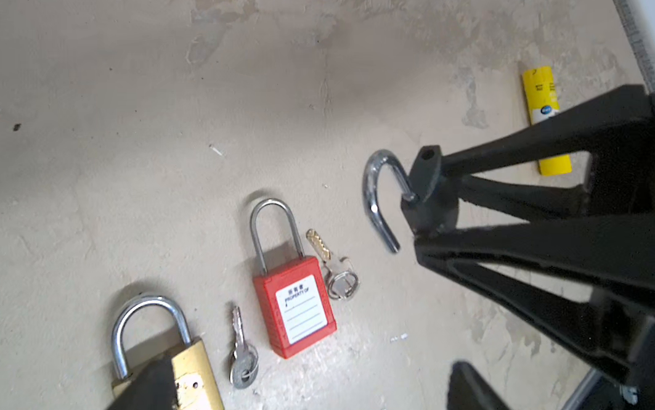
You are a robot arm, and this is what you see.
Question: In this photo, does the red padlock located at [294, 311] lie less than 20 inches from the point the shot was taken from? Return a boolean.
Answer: true

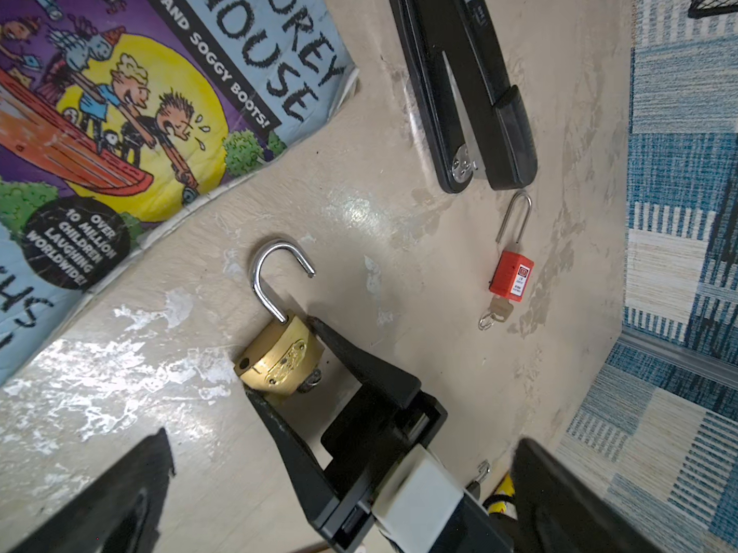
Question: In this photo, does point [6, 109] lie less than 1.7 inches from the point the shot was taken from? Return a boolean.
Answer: false

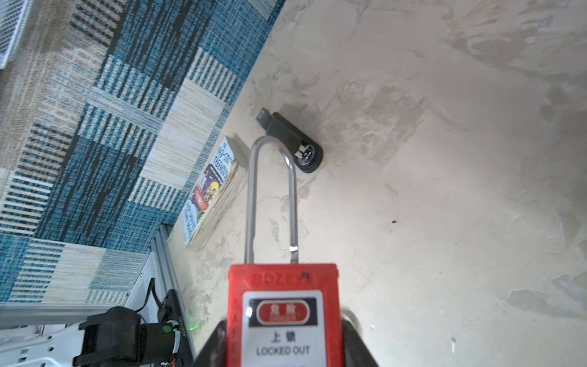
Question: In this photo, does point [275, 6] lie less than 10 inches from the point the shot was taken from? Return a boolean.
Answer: false

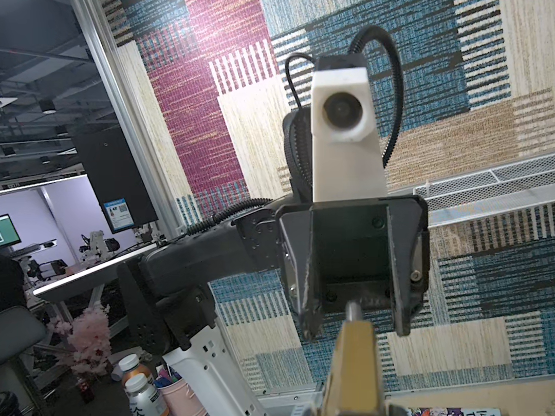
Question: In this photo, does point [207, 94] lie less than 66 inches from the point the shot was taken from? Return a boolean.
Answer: true

